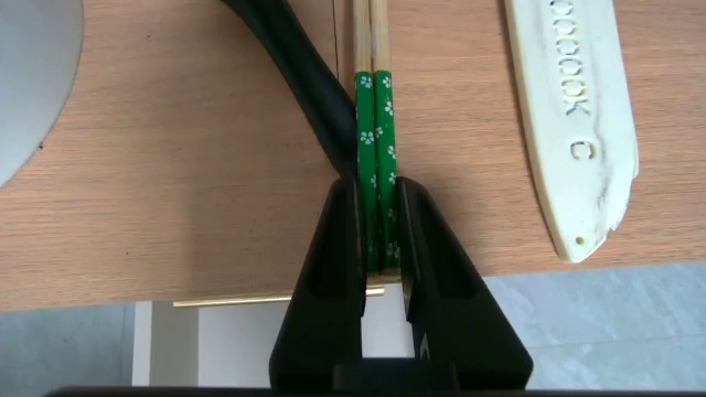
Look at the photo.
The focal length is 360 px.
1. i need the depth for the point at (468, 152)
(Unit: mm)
Roughly 163 mm.
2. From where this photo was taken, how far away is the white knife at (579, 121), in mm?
Roughly 158 mm.
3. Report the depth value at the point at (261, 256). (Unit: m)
Roughly 0.151 m.
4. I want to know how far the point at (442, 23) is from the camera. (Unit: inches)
Roughly 7.0 in.
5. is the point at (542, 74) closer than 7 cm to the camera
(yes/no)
No.
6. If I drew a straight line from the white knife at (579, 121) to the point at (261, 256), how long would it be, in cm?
Roughly 14.9 cm.
